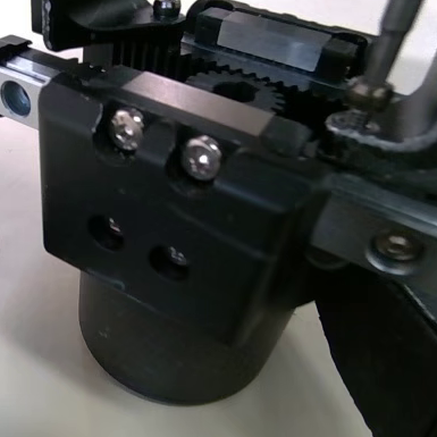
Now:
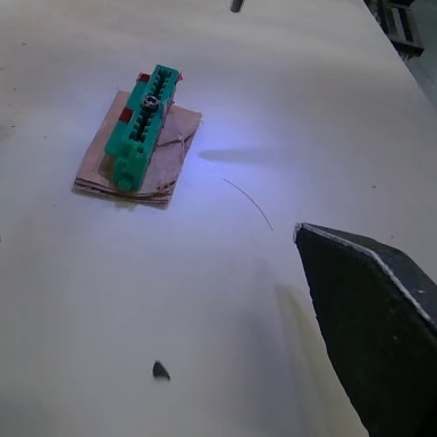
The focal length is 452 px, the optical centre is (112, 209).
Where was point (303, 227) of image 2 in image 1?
out of view
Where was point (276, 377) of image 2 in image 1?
out of view
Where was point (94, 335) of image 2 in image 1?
out of view
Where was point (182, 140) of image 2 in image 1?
out of view
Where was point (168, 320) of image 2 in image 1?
out of view
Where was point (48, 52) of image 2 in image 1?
hidden
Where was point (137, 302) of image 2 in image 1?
out of view
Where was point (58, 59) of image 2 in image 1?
hidden
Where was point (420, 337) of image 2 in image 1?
on the gripper
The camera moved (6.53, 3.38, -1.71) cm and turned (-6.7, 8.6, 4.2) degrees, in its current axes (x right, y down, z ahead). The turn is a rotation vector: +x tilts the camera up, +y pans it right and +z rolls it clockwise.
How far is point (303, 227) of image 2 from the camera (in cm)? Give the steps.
Match in image 1: out of view, so can't triangulate
Estimated depth ≈ 9.3 cm
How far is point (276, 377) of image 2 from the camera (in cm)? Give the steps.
Match in image 1: out of view, so can't triangulate
Estimated depth ≈ 9.5 cm
